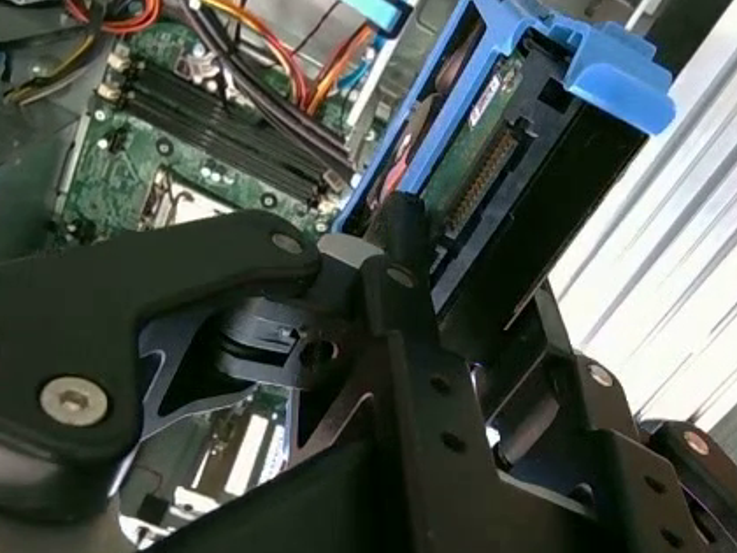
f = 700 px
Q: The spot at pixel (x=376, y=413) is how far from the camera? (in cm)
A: 8.9 cm.
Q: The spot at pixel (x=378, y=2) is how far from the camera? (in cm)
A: 24.4 cm.
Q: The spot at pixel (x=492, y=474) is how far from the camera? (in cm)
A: 8.0 cm.
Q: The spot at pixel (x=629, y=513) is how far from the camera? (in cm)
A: 8.3 cm.
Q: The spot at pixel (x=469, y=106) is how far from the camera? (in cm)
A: 14.7 cm.
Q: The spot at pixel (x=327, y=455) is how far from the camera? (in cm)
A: 8.1 cm.
